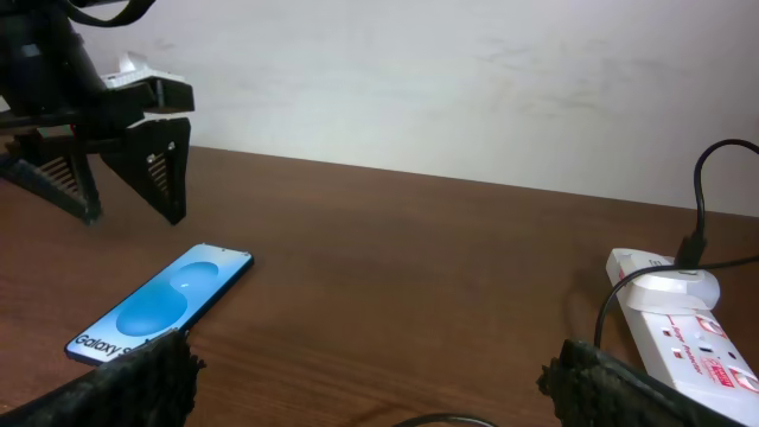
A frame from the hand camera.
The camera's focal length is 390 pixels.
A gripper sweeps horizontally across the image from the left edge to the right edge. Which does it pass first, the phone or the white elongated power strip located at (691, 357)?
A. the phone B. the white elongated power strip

A. the phone

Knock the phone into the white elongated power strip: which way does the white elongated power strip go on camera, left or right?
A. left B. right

B. right

